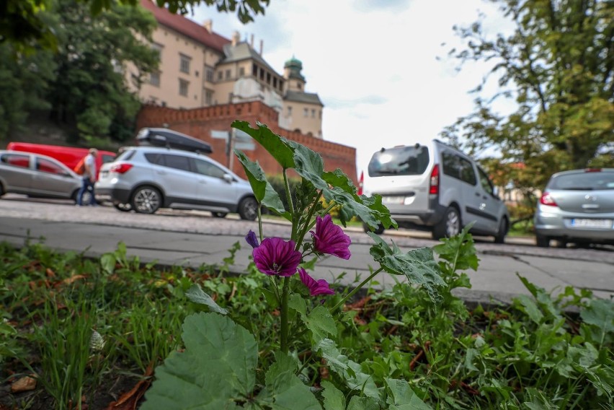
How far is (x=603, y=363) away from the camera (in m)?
1.02

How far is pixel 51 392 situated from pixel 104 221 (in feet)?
17.4

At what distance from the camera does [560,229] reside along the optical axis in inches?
281

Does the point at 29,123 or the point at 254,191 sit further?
the point at 29,123

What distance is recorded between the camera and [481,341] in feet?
3.86

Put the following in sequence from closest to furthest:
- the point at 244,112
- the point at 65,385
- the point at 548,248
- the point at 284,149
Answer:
1. the point at 284,149
2. the point at 65,385
3. the point at 548,248
4. the point at 244,112

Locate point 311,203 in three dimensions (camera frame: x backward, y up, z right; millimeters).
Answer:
(-706, 3, 9)

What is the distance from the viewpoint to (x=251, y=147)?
10008 millimetres

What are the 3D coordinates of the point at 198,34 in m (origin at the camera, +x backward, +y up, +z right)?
(-46.09, 20.78, -13.23)

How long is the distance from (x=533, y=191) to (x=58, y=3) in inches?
1260

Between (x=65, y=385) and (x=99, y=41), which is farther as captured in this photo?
(x=99, y=41)

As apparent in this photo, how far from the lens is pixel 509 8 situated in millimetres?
15727

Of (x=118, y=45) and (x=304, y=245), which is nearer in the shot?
(x=304, y=245)

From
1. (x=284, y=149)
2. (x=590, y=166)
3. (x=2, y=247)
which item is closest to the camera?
(x=284, y=149)

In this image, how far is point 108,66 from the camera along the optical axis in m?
28.8

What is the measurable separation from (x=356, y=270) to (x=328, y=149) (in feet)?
104

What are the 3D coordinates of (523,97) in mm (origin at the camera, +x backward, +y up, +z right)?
(-14805, 4219, 8481)

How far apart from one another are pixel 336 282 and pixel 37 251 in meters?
1.72

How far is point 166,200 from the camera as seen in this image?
9242 mm

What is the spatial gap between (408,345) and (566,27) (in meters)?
18.8

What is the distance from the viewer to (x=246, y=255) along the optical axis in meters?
2.89

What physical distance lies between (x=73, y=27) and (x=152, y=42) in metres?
6.07

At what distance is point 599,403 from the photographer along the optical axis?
0.90 m
